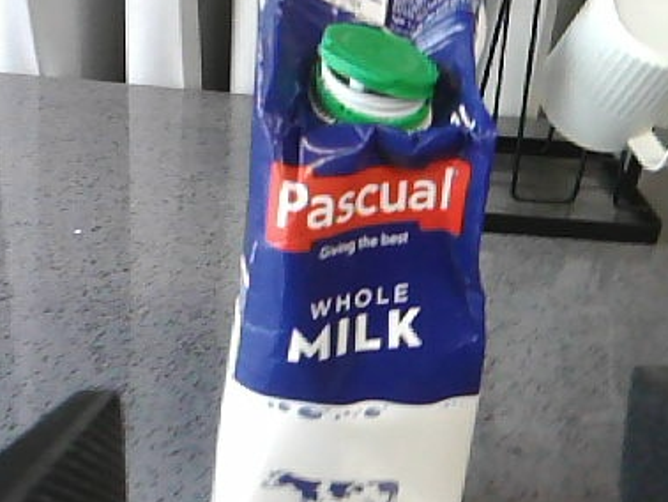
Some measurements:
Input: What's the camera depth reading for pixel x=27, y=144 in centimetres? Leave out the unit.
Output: 60.2
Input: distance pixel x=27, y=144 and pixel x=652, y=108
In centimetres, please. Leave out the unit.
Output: 40.7
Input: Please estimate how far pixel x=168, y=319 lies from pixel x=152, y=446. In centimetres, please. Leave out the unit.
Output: 8.9
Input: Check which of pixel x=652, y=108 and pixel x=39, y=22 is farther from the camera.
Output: pixel x=39, y=22
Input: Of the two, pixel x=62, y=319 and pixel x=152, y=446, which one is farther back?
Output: pixel x=62, y=319
